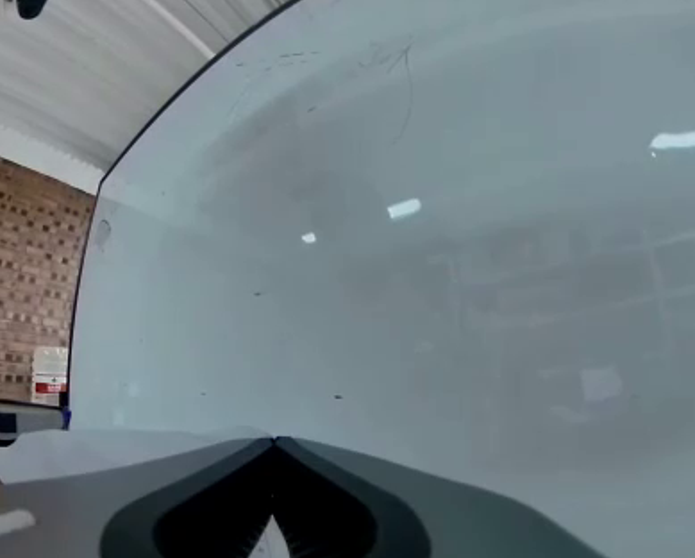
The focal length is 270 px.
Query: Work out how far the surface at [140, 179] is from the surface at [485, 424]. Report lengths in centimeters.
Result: 54.4
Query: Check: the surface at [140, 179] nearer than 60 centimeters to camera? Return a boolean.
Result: True
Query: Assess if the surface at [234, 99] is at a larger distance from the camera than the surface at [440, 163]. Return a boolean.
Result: True
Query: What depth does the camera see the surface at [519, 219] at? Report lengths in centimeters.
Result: 14.0
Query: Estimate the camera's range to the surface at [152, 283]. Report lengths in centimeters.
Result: 26.4
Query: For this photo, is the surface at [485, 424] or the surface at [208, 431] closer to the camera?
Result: surface at [485, 424]
